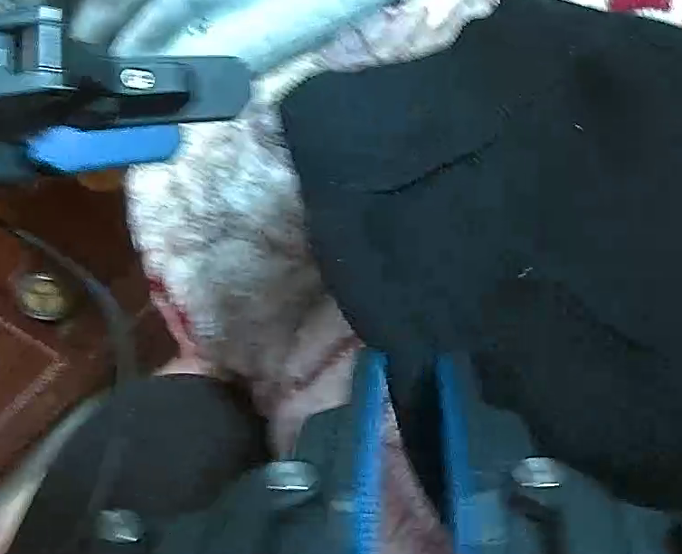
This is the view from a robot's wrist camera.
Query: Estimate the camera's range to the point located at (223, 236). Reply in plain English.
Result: Around 24.3 centimeters.
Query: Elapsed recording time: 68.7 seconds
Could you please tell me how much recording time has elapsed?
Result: The elapsed recording time is 68.7 seconds.
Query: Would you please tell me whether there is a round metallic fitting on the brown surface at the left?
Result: Yes, there is a round metallic fitting on the brown surface at the left.
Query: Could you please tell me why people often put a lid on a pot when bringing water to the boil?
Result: A lid keeps the heat in, so the water boils faster and uses less energy.
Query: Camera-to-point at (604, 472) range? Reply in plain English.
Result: About 10.0 centimeters from the camera.
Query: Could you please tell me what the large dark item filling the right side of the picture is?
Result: A piece of black fabric.
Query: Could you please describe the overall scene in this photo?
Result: A gripper with blue-lined jaws reaches in from the bottom edge towards a large piece of black fabric. Beneath the fabric is a pale, patterned cloth with reddish marks, and a brown surface with a round metallic fitting shows on the left. Another dark device with a blue part is visible at the upper left, and the image is somewhat blurry.
